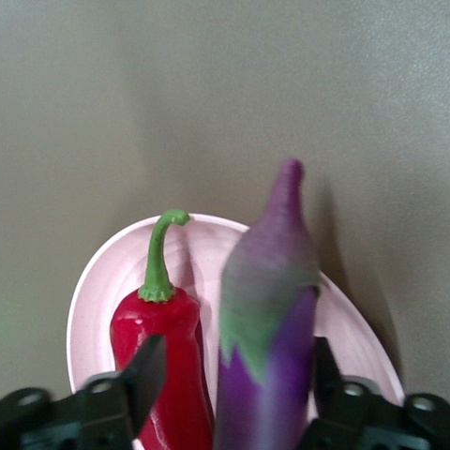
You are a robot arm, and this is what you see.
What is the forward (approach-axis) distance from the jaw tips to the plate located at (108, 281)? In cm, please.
4.6cm
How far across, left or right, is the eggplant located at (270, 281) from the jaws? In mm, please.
14mm to the right
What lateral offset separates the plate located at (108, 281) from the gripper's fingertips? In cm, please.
7.7cm to the left
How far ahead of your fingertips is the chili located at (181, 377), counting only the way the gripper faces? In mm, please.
17mm
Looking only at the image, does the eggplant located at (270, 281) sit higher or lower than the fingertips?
Higher
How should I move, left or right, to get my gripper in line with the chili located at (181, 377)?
Left
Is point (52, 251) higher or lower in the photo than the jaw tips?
Higher
